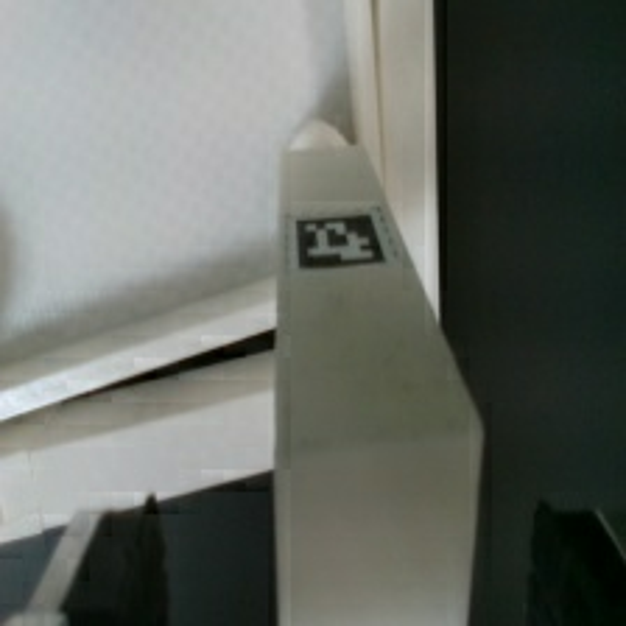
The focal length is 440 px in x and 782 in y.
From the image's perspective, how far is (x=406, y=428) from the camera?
0.069 meters

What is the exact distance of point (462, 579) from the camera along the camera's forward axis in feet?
0.240

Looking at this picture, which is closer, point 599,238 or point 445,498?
point 445,498

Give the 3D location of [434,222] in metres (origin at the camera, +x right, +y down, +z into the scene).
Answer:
(0.048, -0.020, 0.179)

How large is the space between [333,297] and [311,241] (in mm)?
21

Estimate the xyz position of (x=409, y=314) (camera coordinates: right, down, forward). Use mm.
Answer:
(19, 1, 89)

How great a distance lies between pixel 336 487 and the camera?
6.8 cm

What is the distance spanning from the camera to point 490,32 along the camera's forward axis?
198 mm

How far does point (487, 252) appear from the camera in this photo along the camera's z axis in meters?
0.214

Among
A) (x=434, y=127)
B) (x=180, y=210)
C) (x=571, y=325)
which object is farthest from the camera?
(x=571, y=325)

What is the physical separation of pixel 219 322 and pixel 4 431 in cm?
9.5

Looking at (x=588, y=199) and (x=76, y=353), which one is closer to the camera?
(x=76, y=353)

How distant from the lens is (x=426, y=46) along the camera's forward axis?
0.557 feet

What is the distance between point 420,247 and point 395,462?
120 millimetres

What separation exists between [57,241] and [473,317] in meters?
0.194

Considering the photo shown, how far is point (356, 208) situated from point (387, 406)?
5.9 centimetres

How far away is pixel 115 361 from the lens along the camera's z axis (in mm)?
182

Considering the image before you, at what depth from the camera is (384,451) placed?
6.8cm

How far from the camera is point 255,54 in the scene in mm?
191

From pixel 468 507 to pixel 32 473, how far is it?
182 mm

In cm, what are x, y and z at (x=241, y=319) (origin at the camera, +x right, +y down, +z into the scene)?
(-3.1, 0.3, 18.1)

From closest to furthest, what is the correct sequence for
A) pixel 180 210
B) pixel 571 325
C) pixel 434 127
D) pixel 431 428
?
1. pixel 431 428
2. pixel 434 127
3. pixel 180 210
4. pixel 571 325

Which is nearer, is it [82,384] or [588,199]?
[82,384]
